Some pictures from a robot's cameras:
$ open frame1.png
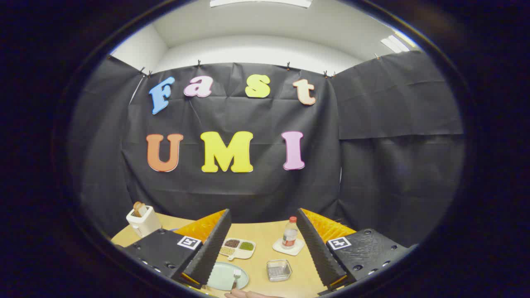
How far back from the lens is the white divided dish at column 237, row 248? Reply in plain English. The camera is 43.8 cm from the white divided dish at column 237, row 248.
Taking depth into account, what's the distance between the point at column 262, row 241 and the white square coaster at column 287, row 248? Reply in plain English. roughly 14.5 cm
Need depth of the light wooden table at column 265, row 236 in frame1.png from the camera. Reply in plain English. Approximately 57.2 cm.
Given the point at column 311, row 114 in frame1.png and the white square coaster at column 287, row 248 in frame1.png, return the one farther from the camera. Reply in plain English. The point at column 311, row 114 in frame1.png is further.
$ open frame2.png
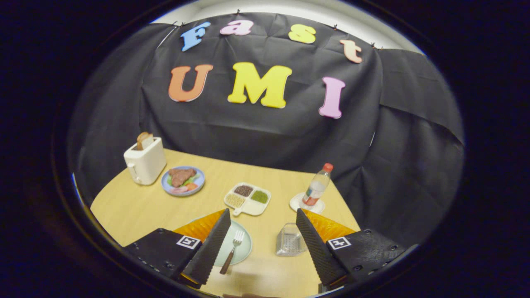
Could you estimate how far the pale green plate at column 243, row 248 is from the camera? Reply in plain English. It's 26.6 cm away.
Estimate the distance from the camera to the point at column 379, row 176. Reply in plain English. Looks like 64.6 cm.
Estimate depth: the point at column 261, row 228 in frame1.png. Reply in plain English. I'd say 65.9 cm.
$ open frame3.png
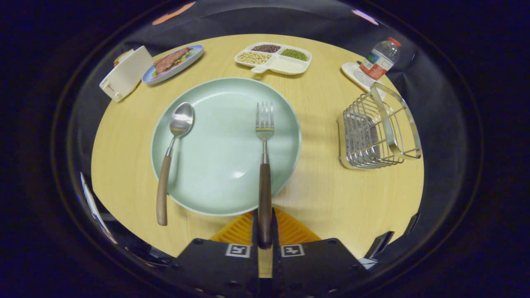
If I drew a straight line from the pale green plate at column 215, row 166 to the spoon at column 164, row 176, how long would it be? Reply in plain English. Just about 7.1 cm.
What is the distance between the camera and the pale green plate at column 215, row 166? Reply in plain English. I'd estimate 15.6 cm.
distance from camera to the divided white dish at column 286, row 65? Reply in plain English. About 21.5 cm from the camera.
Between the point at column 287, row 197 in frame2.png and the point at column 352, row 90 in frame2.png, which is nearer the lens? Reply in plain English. The closer one is the point at column 287, row 197 in frame2.png.
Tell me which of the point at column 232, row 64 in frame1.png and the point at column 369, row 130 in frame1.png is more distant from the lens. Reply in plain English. The more distant is the point at column 232, row 64 in frame1.png.
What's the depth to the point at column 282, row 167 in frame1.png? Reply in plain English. It's roughly 89.6 cm from the lens.
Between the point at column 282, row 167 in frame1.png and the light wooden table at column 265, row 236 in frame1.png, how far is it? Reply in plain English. That's roughly 52.3 cm.
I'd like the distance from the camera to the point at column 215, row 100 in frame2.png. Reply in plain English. About 67.4 cm.
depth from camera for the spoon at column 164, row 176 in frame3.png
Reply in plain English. The depth is 12.2 cm.
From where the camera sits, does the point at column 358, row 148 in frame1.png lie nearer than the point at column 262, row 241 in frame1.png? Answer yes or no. No.
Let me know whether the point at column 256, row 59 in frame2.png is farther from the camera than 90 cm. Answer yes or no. No.
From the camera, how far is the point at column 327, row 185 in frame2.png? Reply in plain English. That's 40.6 cm.
